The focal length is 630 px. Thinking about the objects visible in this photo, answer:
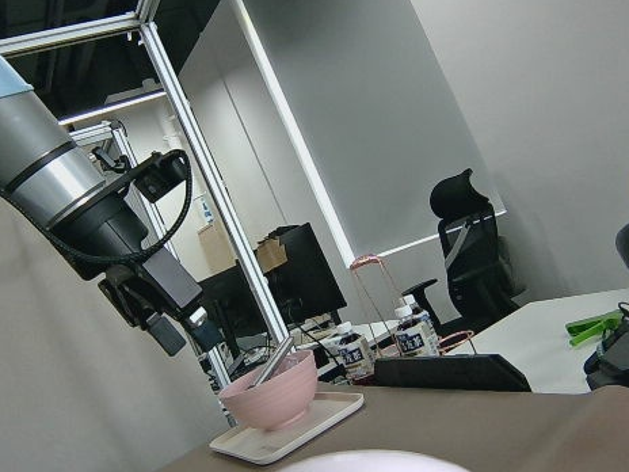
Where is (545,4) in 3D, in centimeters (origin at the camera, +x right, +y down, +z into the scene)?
(100.1, -100.2, 270.4)

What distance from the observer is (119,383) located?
1.828 meters

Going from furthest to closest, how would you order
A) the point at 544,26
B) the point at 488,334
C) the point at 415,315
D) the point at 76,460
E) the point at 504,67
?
the point at 504,67, the point at 544,26, the point at 76,460, the point at 488,334, the point at 415,315

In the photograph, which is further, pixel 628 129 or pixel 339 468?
pixel 628 129

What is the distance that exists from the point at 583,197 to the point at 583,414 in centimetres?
241.7

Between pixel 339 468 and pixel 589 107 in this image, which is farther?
pixel 589 107

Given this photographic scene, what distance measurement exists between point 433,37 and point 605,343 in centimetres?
271.5

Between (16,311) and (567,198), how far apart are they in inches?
93.02

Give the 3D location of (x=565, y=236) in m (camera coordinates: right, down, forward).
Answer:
(1.206, 0.003, 3.004)

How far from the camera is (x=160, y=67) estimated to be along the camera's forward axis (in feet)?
4.676

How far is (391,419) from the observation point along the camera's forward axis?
0.939 meters

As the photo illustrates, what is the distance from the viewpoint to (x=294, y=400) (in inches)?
44.76

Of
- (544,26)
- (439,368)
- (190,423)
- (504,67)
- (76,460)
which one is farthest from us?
(504,67)

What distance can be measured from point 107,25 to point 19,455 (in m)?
1.139

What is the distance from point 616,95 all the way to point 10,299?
93.41 inches

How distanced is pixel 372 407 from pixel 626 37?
6.932 ft

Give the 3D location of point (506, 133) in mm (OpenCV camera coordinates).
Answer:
(954, -510, 3113)

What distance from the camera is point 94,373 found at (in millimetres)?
1806

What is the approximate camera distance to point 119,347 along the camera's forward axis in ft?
6.076

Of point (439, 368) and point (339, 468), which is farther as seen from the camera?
point (439, 368)

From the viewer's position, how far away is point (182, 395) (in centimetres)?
188.8

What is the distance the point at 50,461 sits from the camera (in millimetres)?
1702

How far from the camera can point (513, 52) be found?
2.922 metres
